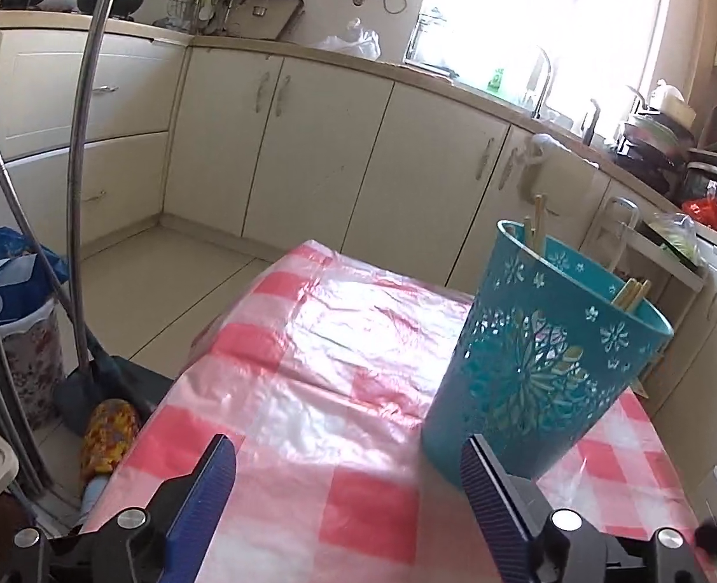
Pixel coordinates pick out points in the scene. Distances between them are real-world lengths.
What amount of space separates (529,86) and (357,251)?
1124 millimetres

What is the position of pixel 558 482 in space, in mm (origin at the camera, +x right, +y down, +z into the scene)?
(168, 151, 265)

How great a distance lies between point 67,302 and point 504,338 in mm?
647

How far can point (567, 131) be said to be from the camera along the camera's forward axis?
4.894 feet

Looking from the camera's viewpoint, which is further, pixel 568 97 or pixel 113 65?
pixel 568 97

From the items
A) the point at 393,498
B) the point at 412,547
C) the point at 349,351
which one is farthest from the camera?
the point at 349,351

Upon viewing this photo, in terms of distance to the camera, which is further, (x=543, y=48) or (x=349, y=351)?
(x=543, y=48)

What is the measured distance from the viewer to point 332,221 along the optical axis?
4.326ft

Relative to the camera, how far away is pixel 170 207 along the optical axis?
1.412 m

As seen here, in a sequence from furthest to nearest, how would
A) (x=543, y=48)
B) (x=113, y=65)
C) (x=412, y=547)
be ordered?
(x=543, y=48), (x=113, y=65), (x=412, y=547)

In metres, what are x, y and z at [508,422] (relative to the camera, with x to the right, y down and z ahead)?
(0.087, 0.073, 0.204)

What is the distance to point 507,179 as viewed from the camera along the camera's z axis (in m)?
1.136

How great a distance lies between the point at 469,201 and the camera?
3.906 feet

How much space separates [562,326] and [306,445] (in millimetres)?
165

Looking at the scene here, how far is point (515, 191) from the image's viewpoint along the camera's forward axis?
3.749ft

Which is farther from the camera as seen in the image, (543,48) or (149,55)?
(543,48)

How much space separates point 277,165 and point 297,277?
3.195 feet

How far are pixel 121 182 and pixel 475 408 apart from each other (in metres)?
1.328

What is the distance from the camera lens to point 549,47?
4.544 feet

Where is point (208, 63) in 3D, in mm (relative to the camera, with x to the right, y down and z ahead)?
(-514, -827, 1154)

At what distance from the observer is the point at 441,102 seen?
1.091 meters

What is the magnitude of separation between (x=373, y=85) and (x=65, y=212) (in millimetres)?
1002

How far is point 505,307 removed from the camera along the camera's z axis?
0.658 feet
